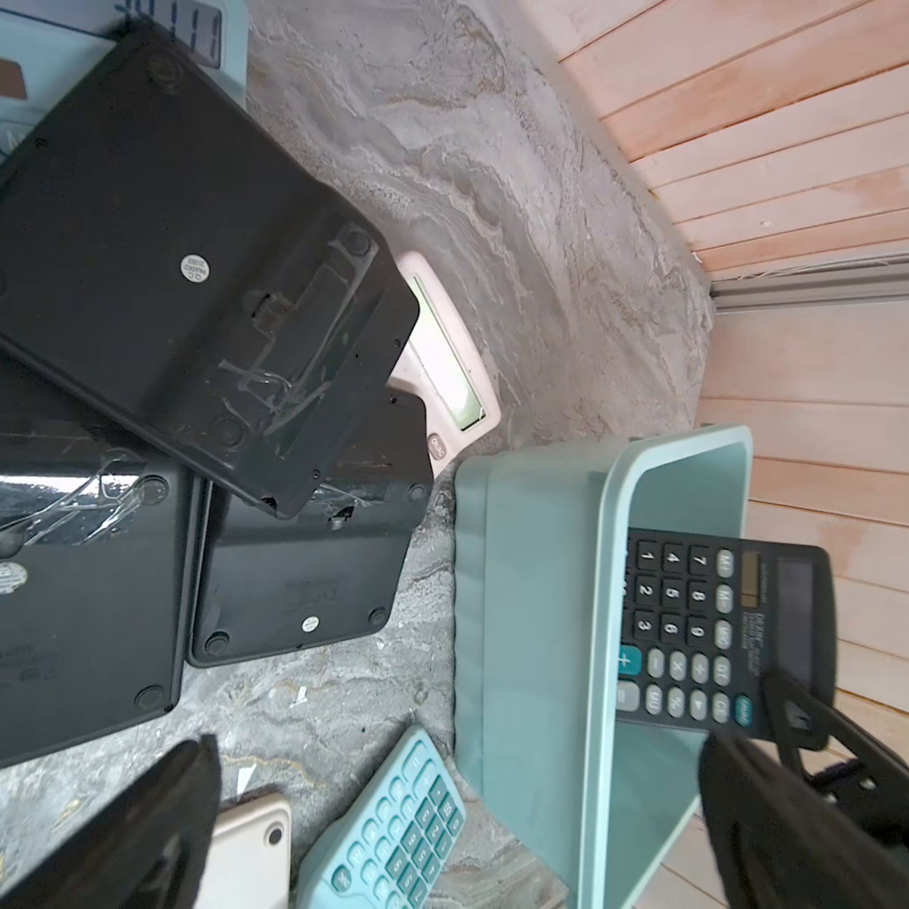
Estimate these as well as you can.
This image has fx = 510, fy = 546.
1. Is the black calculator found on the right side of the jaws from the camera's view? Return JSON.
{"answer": true}
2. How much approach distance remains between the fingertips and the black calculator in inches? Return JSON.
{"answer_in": 7.6}
